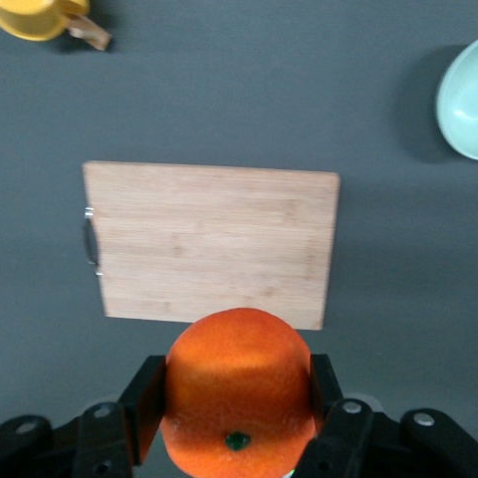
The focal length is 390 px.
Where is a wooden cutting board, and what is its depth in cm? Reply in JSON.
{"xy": [196, 241], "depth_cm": 53.5}
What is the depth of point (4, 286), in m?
0.592
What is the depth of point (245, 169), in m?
0.494
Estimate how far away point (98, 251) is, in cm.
55.8
